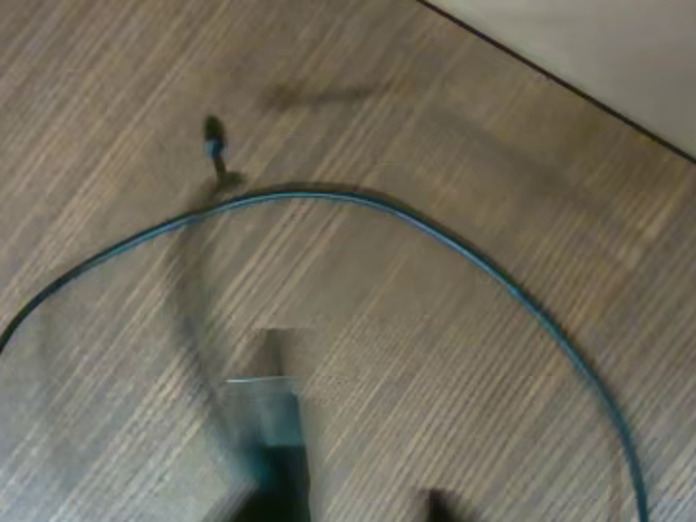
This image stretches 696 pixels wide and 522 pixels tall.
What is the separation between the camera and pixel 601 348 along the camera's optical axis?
232mm

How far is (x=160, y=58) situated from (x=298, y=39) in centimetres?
6.0

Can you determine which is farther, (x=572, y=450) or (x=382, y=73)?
(x=382, y=73)

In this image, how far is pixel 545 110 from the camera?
0.248 metres

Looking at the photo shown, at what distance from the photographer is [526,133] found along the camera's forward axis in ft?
0.812

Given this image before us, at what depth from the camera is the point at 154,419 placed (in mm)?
243

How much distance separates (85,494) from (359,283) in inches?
5.40

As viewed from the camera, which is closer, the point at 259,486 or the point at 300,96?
the point at 259,486

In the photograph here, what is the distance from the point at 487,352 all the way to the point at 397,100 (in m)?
0.106

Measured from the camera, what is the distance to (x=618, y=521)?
221mm

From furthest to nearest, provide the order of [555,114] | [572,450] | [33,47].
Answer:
[33,47] > [555,114] > [572,450]

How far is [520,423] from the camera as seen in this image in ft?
0.754

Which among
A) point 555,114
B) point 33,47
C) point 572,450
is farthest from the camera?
point 33,47

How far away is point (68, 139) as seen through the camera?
266mm

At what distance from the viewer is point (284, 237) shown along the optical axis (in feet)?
0.820

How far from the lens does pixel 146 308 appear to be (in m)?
0.251

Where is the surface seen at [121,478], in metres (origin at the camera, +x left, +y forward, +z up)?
(0.089, 0.241, -0.086)

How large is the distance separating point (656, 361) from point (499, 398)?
6.0 cm

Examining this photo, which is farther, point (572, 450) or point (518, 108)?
point (518, 108)

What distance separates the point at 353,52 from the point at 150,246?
11.5 centimetres

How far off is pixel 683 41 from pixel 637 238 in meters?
0.074

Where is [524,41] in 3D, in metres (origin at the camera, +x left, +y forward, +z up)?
(-0.068, 0.244, 0.085)

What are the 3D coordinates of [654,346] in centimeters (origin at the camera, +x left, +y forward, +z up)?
(-11.4, 23.0, -3.2)
